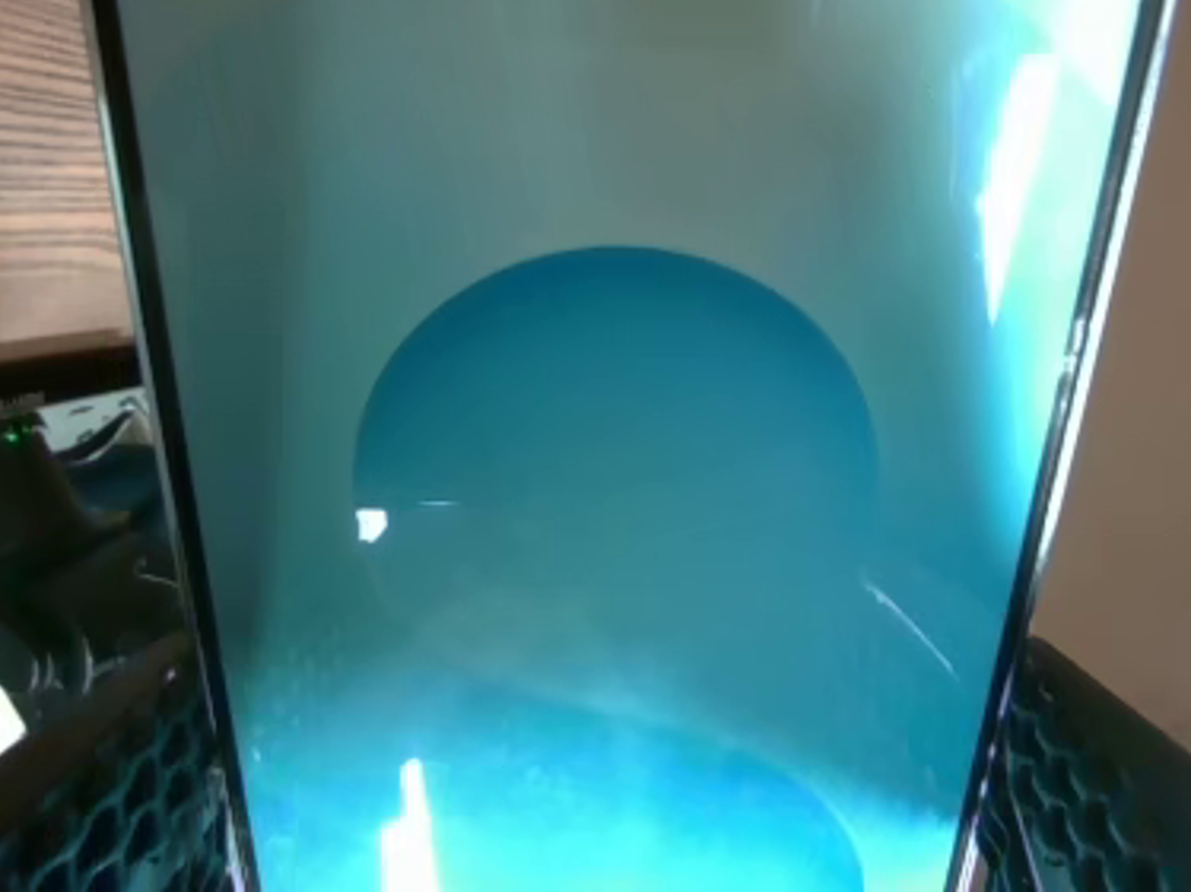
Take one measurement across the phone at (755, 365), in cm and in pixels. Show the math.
Real size: about 7.1 cm
Endpoints: (144, 365), (1087, 365)
Size in pixels = 1087 - 144 = 943 px
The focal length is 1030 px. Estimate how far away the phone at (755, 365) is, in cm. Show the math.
Depth = focal length * real size / size in pixels = 1030 * 7.1 / 943 = 7.8 cm
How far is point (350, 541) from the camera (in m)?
0.083
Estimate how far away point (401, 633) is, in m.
0.086
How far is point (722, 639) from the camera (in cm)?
8.7
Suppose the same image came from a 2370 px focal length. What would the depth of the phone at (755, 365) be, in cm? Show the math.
Depth = focal length * real size / size in pixels = 2370 * 7.1 / 943 = 17.8 cm
